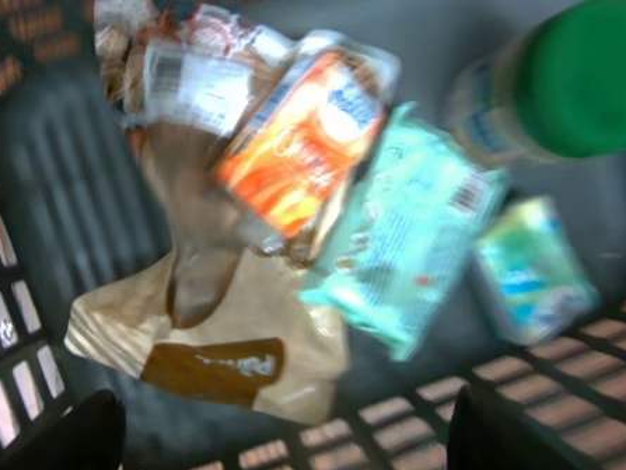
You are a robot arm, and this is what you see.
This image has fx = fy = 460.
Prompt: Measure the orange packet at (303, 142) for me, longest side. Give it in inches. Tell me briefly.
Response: Estimated 3.0 in.

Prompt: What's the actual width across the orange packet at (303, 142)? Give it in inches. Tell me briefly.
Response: 2.1 in or so.

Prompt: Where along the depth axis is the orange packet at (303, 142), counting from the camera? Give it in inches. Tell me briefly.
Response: 8.3 in.

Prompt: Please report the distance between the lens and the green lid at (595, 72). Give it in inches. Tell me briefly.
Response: Looks like 7.5 in.

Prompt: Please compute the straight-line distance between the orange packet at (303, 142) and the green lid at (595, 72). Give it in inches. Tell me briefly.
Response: Somewhere around 5.0 in.

